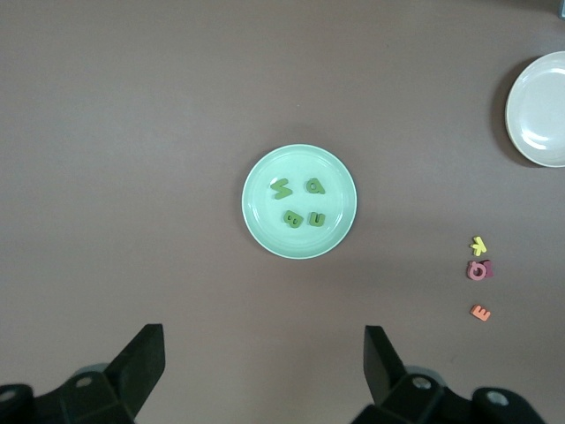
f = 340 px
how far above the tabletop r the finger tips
I'd estimate 46.1 cm.
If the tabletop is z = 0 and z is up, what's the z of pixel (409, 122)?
It's 0.0 cm up.
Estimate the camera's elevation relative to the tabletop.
The camera is at 61.7 cm.
